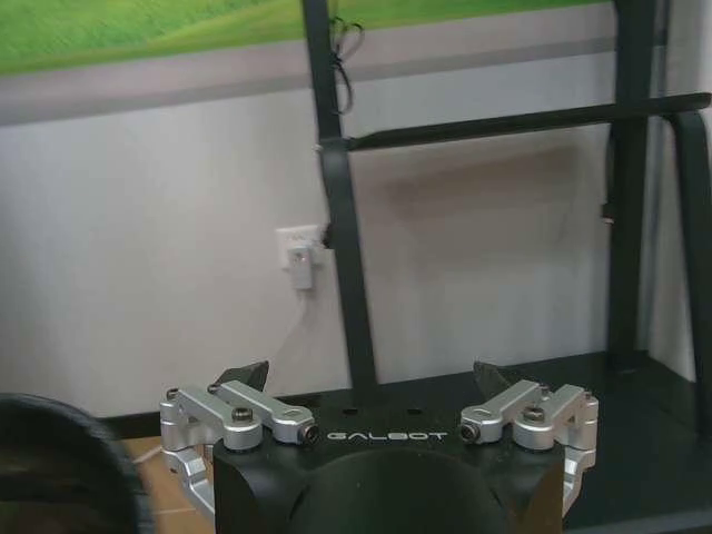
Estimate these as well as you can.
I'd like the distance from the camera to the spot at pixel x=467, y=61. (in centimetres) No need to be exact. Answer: That's 82 centimetres.
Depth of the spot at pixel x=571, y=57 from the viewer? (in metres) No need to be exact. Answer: Estimated at 0.82 metres.
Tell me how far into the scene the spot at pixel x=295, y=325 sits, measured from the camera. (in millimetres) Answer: The spot at pixel x=295, y=325 sits about 940 millimetres away.
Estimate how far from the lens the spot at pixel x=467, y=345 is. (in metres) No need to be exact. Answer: 0.97 metres from the camera.
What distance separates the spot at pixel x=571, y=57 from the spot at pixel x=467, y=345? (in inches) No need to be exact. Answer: Straight line: 24 inches.
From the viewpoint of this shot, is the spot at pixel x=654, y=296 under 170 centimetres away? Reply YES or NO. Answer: YES
